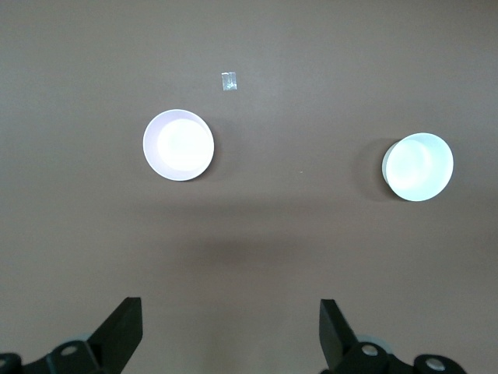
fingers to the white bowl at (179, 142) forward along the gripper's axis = 38.3 cm.
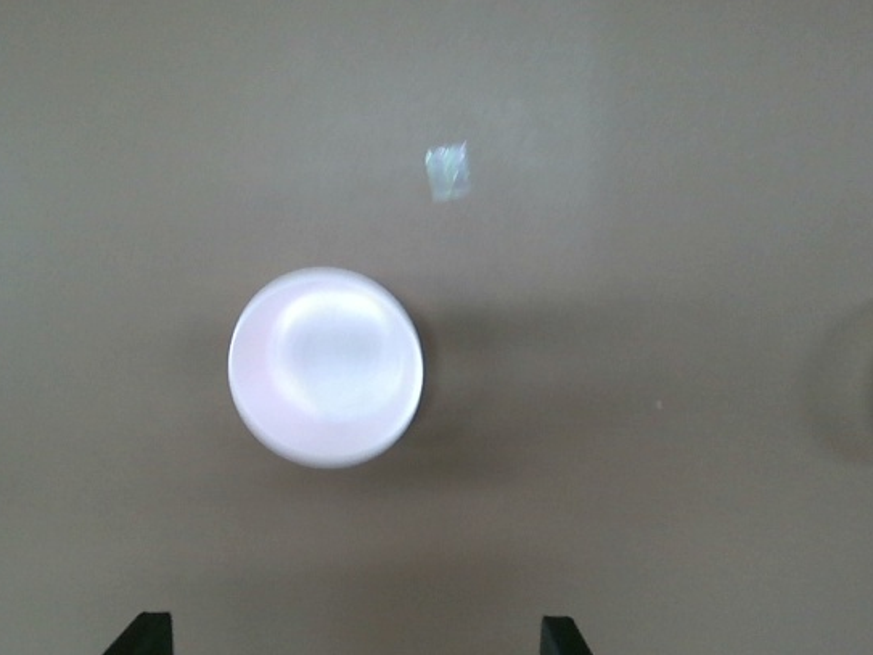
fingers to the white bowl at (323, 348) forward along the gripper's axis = 25.7 cm.
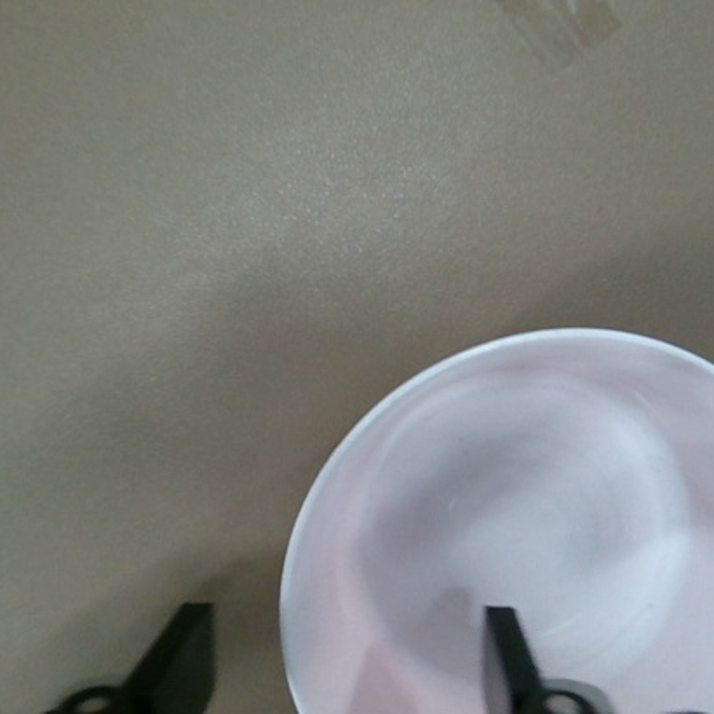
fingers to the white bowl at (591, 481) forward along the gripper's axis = 1.2 cm.
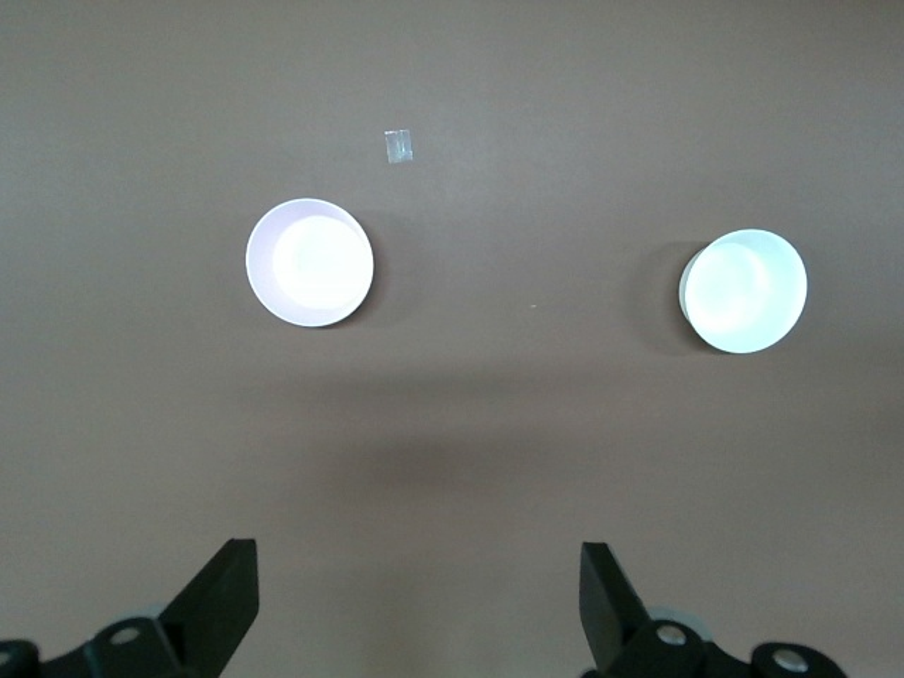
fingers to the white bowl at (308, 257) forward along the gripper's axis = 38.8 cm.
